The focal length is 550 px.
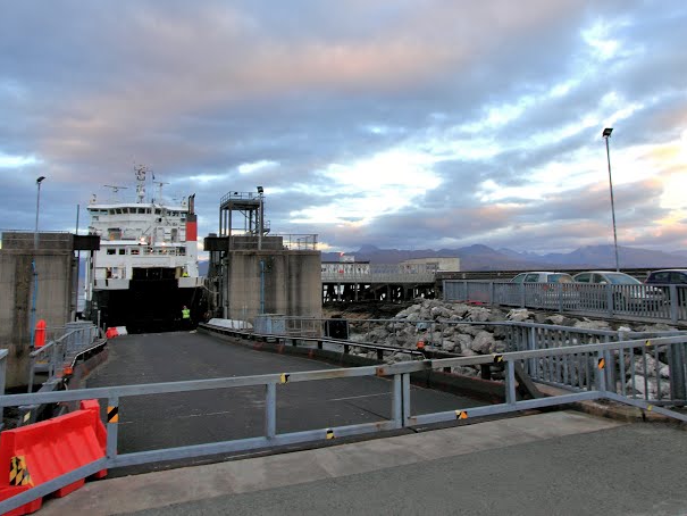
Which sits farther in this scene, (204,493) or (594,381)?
(594,381)

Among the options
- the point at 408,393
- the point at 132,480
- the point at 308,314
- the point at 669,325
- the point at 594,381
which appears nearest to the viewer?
the point at 132,480

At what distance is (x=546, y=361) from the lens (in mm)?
8285

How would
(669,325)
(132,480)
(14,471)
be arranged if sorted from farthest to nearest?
(669,325) → (132,480) → (14,471)

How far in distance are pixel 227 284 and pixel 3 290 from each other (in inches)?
463

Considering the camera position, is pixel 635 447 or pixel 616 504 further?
pixel 635 447

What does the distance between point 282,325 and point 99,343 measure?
709 centimetres

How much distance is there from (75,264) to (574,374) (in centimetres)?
3031

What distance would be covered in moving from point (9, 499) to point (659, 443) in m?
5.98

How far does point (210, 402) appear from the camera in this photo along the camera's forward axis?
8720mm

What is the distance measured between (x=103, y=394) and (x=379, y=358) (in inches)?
312

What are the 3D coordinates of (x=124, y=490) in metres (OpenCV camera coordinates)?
(-1.83, 1.94, 4.55)

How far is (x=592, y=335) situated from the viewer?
308 inches

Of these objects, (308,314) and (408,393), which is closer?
(408,393)

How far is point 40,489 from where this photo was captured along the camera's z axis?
4.10 m

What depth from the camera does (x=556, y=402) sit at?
22.0 feet

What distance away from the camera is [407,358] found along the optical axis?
42.8ft

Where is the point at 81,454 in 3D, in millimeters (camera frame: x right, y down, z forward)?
(-2253, 1684, 4685)

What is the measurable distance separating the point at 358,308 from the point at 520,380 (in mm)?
43315

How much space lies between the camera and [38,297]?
1135 inches

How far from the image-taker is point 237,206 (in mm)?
40197

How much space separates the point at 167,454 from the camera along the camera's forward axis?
15.5ft

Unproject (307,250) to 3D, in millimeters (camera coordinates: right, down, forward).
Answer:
(-2376, -471, 35659)
